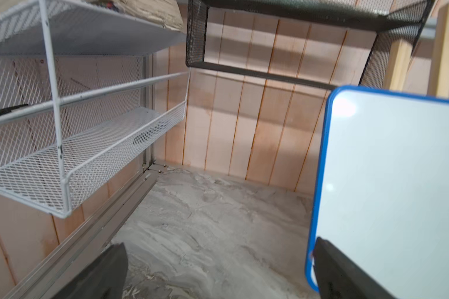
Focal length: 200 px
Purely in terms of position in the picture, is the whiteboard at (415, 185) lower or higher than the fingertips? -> higher
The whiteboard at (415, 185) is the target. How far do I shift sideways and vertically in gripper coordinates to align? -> 18.3 cm right; 3.2 cm down
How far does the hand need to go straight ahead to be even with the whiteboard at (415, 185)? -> 8.2 cm
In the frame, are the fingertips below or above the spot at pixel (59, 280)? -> above
